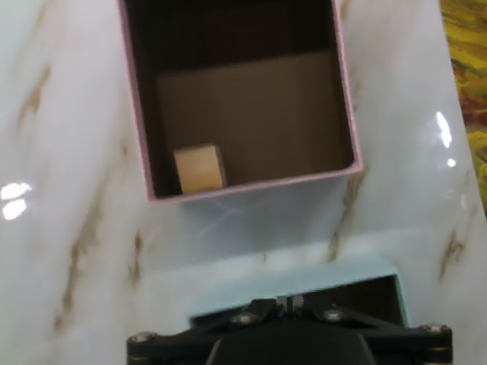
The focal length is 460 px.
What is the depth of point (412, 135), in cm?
37.3
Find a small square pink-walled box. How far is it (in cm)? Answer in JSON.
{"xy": [239, 82], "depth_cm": 36.7}
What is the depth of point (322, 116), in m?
0.37
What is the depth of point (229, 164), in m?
0.37
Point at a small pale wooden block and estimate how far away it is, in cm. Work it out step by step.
Position in the image: (201, 175)
Edges: (178, 172), (221, 165)
Span in the image = sqrt((221 - 178)^2 + (172 - 165)^2) = 44 px
Real span ≈ 3.2 cm
Depth = focal length * real span / span in the image = 460 * 3.2 / 44 = 33.5 cm
